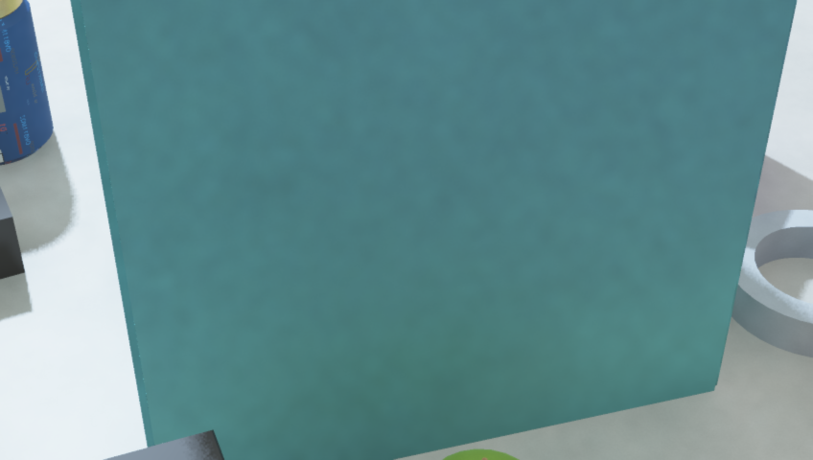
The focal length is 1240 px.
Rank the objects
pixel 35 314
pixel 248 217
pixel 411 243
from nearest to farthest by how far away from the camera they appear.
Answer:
1. pixel 248 217
2. pixel 411 243
3. pixel 35 314

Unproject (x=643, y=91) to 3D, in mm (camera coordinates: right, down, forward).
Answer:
(103, -60, 542)

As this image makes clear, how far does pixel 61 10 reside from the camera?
40.87 inches

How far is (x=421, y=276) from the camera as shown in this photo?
568 mm

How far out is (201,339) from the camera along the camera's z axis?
0.55 metres

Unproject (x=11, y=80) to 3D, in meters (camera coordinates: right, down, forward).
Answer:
(-0.259, -0.098, 0.815)

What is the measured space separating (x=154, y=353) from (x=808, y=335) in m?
0.36

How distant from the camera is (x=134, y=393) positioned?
672mm

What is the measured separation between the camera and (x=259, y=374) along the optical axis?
574 millimetres

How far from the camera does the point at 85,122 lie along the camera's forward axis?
0.90m

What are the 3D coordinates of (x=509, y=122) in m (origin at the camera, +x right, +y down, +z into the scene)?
(0.044, -0.046, 0.531)

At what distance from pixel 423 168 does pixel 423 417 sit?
150mm

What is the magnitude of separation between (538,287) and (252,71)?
0.19m

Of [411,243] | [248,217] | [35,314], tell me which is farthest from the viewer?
[35,314]

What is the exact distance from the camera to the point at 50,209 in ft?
2.65

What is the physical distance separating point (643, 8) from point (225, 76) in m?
0.17

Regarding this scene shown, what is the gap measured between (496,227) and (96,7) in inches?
8.13

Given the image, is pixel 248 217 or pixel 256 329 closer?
pixel 248 217

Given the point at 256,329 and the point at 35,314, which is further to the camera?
the point at 35,314

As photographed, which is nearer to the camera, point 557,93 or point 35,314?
point 557,93

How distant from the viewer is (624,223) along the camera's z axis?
1.918ft

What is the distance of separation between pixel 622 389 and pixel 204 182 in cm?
26.6

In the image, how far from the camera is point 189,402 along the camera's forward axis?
0.57 metres
